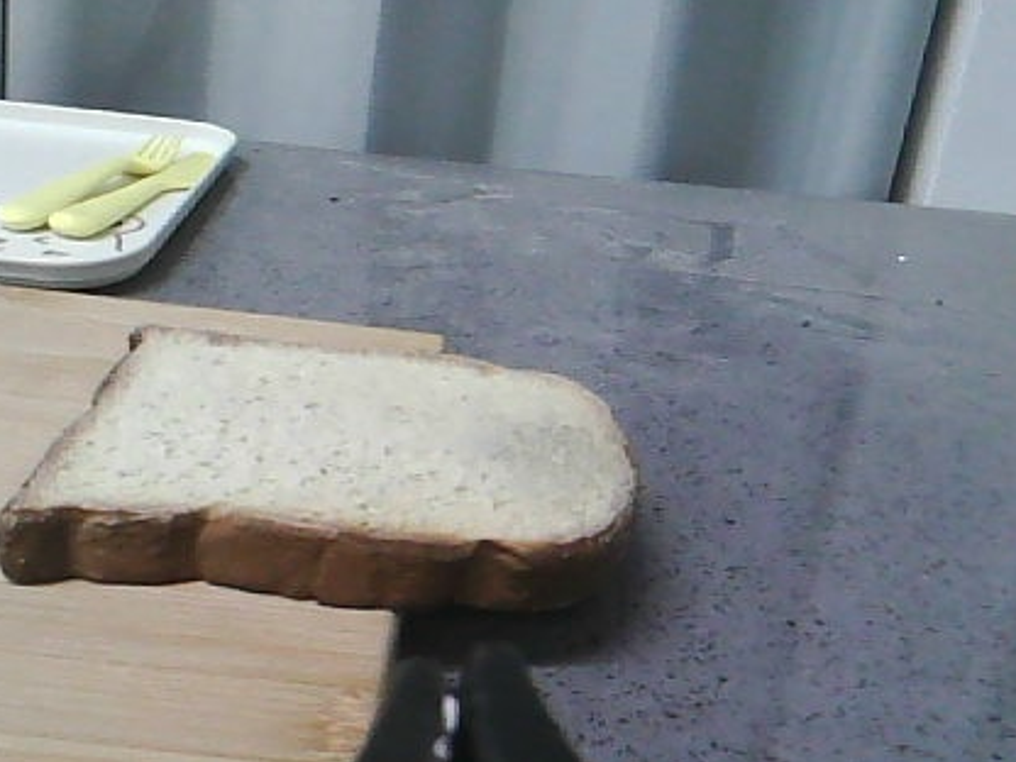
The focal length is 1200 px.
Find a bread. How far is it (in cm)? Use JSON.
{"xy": [335, 465], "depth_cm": 28.2}
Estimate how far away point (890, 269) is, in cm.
59.5
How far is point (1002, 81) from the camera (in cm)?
68.9
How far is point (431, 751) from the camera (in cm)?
9.2
